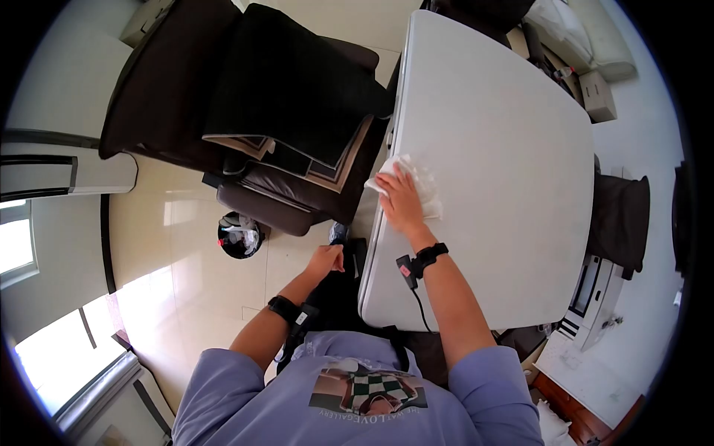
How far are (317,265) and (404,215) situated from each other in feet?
0.676

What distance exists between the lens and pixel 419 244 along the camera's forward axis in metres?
0.444

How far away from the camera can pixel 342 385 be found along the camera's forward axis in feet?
0.715

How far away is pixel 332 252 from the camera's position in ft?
1.609

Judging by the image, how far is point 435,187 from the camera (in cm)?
49.1

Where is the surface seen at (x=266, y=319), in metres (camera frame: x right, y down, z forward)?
(-0.135, 0.178, 0.368)

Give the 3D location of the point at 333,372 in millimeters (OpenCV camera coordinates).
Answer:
(-12, 199, 250)

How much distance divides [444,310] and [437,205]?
24.8 cm

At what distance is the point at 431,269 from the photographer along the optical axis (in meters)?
0.389

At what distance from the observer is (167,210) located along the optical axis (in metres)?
2.128

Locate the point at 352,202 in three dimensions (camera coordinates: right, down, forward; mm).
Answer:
(37, -64, 834)

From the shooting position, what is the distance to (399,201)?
471mm

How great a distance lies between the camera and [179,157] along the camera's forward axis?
0.499 metres

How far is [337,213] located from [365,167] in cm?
19.6

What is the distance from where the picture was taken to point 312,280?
1.449 feet

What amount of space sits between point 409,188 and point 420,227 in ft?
0.319
